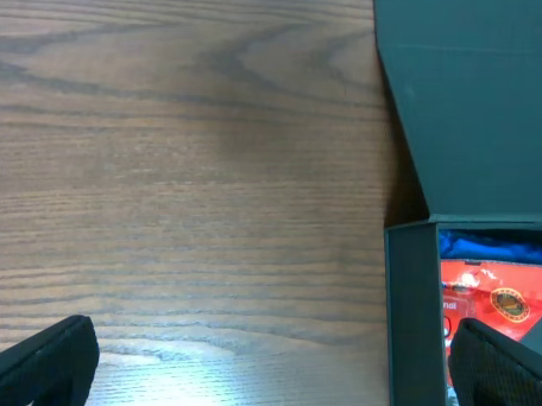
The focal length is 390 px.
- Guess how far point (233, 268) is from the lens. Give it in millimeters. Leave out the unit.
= 323
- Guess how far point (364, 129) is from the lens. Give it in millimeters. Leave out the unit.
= 352
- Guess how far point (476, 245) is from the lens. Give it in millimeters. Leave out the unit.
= 309
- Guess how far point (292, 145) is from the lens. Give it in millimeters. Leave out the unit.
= 343
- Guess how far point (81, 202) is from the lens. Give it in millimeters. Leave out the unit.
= 316
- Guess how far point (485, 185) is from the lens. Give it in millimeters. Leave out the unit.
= 287
